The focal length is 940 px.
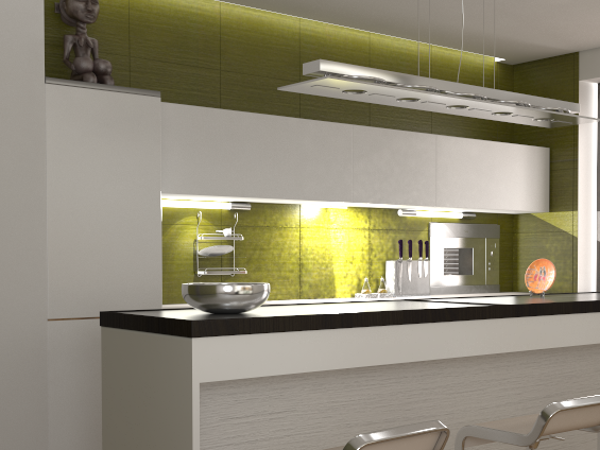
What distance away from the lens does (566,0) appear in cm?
489

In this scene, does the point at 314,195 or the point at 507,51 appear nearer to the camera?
the point at 314,195

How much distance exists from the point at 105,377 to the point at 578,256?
144 inches

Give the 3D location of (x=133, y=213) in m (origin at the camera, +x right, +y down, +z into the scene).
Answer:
(-0.74, -0.05, 4.31)

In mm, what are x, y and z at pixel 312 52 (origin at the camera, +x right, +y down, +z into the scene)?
(78, -990, 5513)

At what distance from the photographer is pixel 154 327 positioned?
312 cm

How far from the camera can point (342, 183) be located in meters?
5.19

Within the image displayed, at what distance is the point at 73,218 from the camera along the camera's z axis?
415cm

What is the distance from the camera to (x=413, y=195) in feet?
18.0

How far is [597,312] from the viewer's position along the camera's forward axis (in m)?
4.14

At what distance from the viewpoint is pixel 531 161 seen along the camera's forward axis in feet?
20.1

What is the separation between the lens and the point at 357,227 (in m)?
5.67

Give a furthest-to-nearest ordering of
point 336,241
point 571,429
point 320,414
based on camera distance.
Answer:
point 336,241 > point 320,414 > point 571,429

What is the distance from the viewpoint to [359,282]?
223 inches

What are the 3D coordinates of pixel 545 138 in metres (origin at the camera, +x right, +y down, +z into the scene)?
(1.66, -0.59, 6.29)

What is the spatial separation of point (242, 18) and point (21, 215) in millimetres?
1838

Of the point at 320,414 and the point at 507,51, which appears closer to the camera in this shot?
the point at 320,414

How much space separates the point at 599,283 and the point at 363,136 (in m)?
2.01

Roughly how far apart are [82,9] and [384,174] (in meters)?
1.86

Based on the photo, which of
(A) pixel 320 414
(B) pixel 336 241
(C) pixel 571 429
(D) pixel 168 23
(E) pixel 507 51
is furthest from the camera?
(E) pixel 507 51

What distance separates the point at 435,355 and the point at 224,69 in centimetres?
229

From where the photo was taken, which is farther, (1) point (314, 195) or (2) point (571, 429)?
(1) point (314, 195)

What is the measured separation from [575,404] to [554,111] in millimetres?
1692
